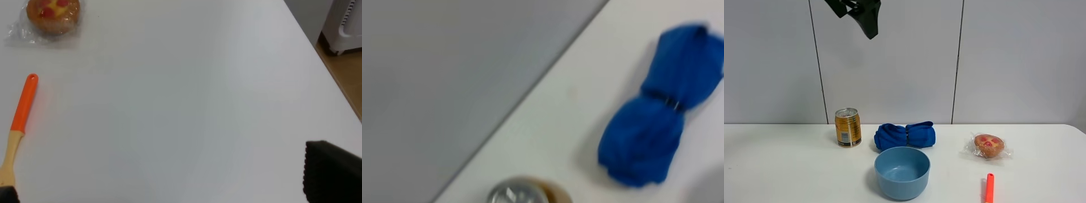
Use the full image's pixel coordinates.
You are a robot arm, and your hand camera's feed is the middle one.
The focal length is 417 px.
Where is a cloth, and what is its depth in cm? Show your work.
Pixel: (658, 132)
Opposite edges: (619, 181), (706, 28)
Span in the image = sqrt((706 - 619)**2 + (181 - 28)**2) = 176 px
Physical span ~ 15.1 cm
Depth = focal length * physical span / span in the image = 417 * 15.1 / 176 = 35.8 cm
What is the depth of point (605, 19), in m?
0.429
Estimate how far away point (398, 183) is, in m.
0.380
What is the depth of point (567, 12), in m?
0.393
